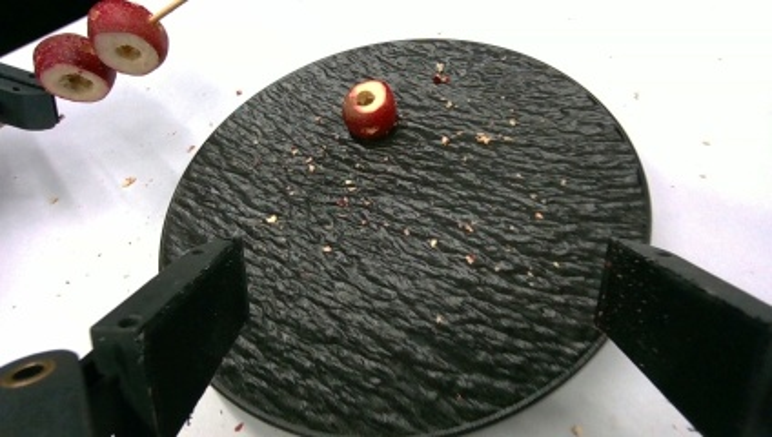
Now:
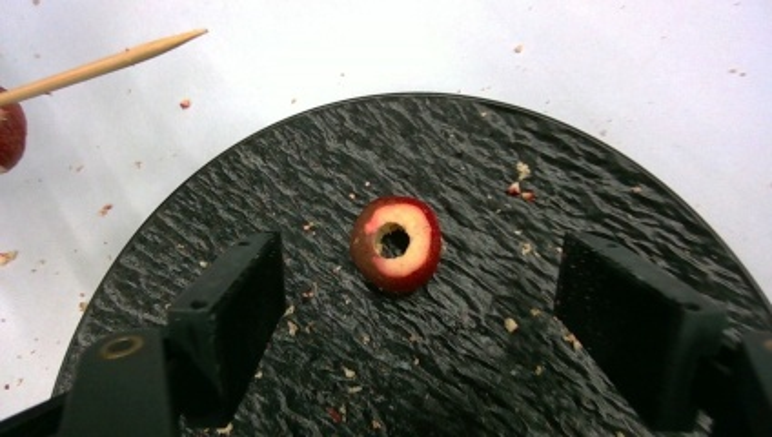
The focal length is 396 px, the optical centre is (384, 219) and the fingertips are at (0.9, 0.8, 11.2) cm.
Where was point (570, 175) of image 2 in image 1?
[467, 64]
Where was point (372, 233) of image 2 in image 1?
[353, 97]
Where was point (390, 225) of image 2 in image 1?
[363, 92]
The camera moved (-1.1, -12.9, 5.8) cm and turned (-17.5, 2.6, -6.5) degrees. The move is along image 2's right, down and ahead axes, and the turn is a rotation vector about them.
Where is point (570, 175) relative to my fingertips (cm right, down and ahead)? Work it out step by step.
In image 1: (467, 64)
Lens distortion: small
With the camera's turn undone = (467, 64) rotated by (17.5, -2.6, 6.5) degrees = (490, -85)
Shift in y = -85 − 175 = -260 px
Pixels from centre = -85 − 219 = -304 px
Depth = (focal length × move down − pixels from centre × move ahead) ÷ shift = (396 × (-12.9) − (-304) × 5.8) ÷ (-260) = (-5108.4 − (-1763.2)) ÷ (-260) = -3345.2 ÷ (-260) = 12.9 cm
Right of the camera = (x − centre x) × depth ÷ focal length = (570 − 384) × 12.9 ÷ 396 = 6.1 cm
Down from the camera = (y − centre y) × depth ÷ focal length = (175 − 219) × 12.9 ÷ 396 = -1.4 cm
Offset = (right, down, depth) − fingertips = (6.1, -1.4, 12.9) − (0.9, 0.8, 11.2) = (5.2, -2.2, 1.7) cm
Between the fingers? no
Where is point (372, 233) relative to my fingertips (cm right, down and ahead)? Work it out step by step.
In image 1: (353, 97)
Lens distortion: small
With the camera's turn undone = (353, 97) rotated by (17.5, -2.6, 6.5) degrees = (352, -60)
Shift in y = -60 − 233 = -293 px
Pixels from centre = -60 − 219 = -279 px
Depth = (focal length × move down − pixels from centre × move ahead) ÷ shift = (396 × (-12.9) − (-279) × 5.8) ÷ (-293) = (-5108.4 − (-1618.2)) ÷ (-293) = -3490.2 ÷ (-293) = 11.9 cm
Right of the camera = (x − centre x) × depth ÷ focal length = (372 − 384) × 11.9 ÷ 396 = -0.4 cm
Down from the camera = (y − centre y) × depth ÷ focal length = (233 − 219) × 11.9 ÷ 396 = 0.4 cm
Offset = (right, down, depth) − fingertips = (-0.4, 0.4, 11.9) − (0.9, 0.8, 11.2) = (-1.3, -0.4, 0.7) cm
Between the fingers? maybe
